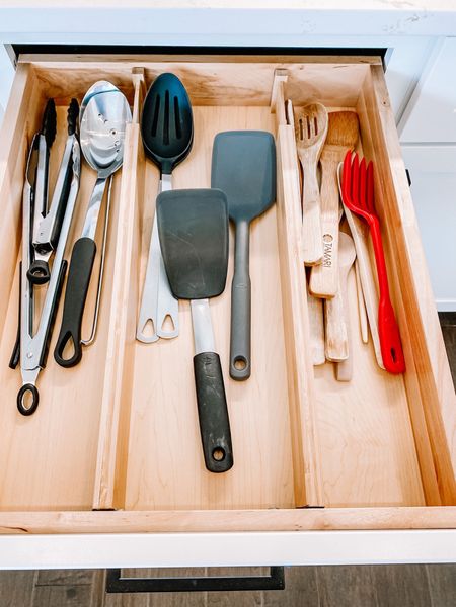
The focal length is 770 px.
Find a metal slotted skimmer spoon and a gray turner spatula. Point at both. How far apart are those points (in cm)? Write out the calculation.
Metal slotted skimmer spoon: at (104, 162), depth ≈ 91.7 cm
Gray turner spatula: at (200, 284), depth ≈ 86.0 cm
Difference across the image ≈ 18.6 cm
Depth difference = 91.7 − 86.0 = 5.7 cm
Straight-line distance = √(difference across the image² + depth difference²) = √(18.6² + 5.7²) = 19.5 cm
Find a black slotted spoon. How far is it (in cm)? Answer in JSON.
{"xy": [166, 156], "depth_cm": 92.6}
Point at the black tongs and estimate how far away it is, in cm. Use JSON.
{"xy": [43, 248], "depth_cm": 86.4}
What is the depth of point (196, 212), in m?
0.864
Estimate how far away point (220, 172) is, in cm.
91.8
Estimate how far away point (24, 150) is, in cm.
89.1
